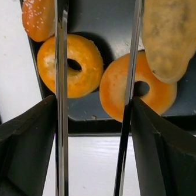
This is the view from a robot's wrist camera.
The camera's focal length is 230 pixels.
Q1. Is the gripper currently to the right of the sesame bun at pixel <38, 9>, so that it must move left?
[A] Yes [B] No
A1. A

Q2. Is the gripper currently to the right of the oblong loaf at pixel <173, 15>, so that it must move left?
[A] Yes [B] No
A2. B

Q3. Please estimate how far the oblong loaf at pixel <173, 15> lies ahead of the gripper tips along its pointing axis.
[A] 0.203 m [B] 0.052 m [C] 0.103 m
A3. C

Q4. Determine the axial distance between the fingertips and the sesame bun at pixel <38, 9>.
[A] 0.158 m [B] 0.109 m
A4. A

